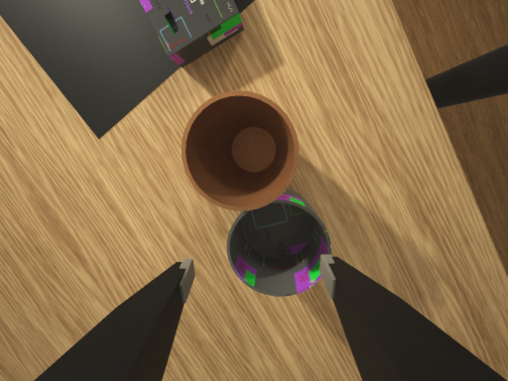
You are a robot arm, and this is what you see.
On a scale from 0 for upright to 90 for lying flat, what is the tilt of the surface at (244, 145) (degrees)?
90 degrees
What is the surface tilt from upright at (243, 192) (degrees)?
7 degrees
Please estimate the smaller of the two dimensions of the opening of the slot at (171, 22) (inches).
0.3 inches
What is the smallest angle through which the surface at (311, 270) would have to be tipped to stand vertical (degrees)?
2 degrees
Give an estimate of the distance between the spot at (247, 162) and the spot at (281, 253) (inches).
4.5 inches
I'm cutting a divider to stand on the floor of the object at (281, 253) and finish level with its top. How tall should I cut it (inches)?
2.5 inches
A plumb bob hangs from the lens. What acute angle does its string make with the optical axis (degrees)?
13 degrees
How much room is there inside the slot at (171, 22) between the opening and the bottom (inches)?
0.3 inches
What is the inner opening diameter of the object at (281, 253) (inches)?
3.4 inches
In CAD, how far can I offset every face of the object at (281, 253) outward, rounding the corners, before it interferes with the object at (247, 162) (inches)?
0.3 inches
